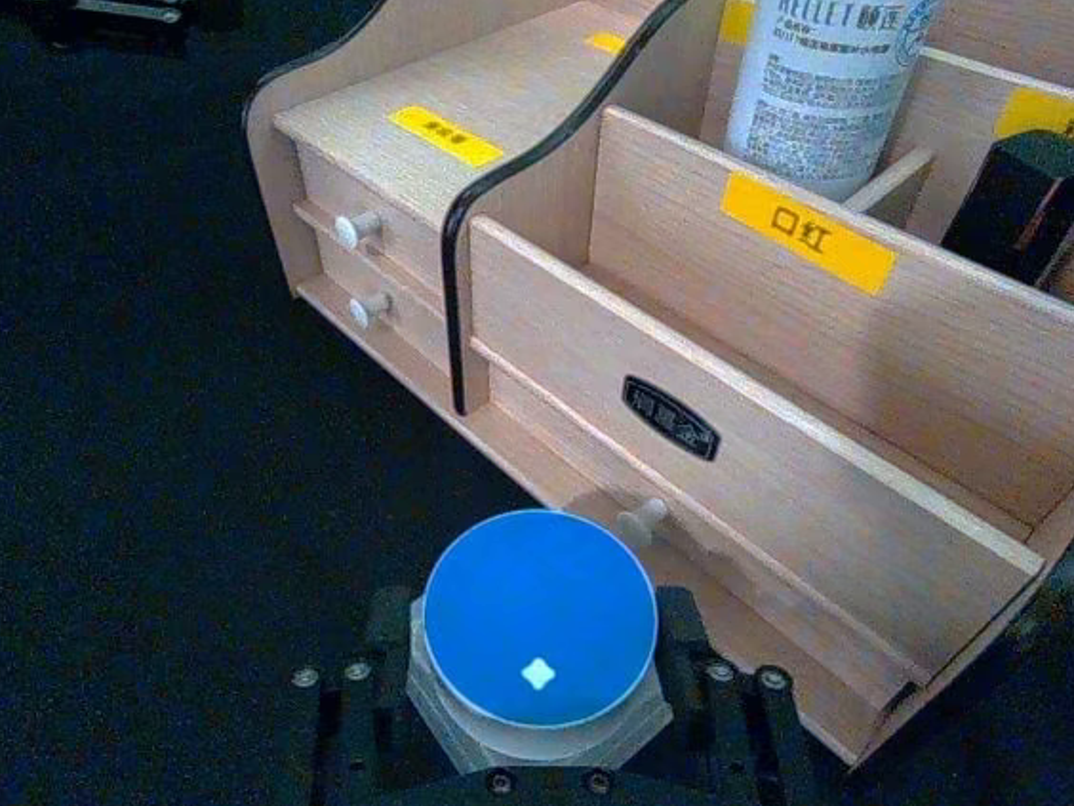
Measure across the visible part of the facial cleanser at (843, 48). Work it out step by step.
True size ~ 4.3 cm
Edges: (751, 25), (915, 66)
Size in pixels = sqrt((915 - 751)**2 + (66 - 25)**2) = 169 px
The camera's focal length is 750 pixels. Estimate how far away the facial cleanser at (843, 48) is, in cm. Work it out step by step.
Distance from the camera = focal length * true size / size in pixels = 750 * 4.3 / 169 = 19.1 cm
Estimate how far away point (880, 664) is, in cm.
18.7
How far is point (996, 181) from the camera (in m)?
0.184
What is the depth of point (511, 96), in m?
0.287
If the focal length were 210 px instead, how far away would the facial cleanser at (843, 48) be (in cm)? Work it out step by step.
Distance from the camera = focal length * true size / size in pixels = 210 * 4.3 / 169 = 5.3 cm
